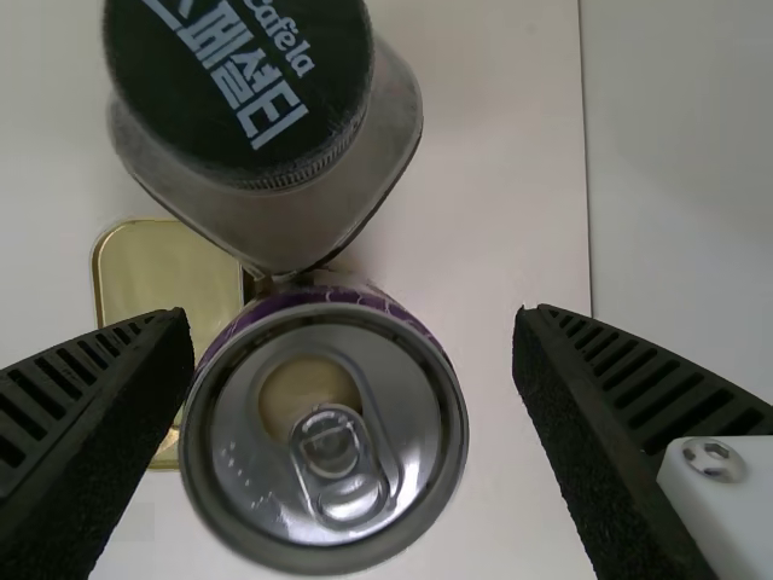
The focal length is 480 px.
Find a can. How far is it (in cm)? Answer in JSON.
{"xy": [326, 435], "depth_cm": 9.0}
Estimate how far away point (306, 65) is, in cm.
6.9
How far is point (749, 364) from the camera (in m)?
0.174
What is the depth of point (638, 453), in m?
0.068
